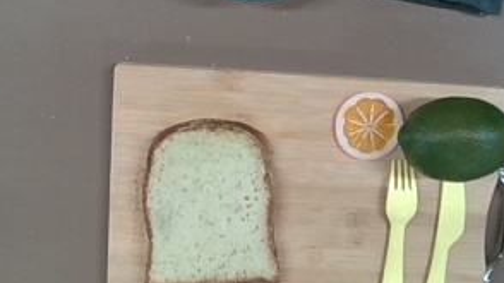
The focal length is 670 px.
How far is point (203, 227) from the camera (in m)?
0.573
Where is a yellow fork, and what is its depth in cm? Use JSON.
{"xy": [400, 206], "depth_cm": 55.6}
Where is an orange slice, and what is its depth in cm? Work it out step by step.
Position in the image: (369, 119)
Edge pixels: (368, 91), (368, 158)
Apparent span = 158 - 91 = 67 px
Physical span: about 5.6 cm
Distance = focal length * physical span / apparent span = 670 * 5.6 / 67 = 56.0 cm
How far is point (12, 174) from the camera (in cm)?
58.4
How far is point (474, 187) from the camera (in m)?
0.562
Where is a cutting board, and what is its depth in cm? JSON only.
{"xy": [331, 223], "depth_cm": 57.0}
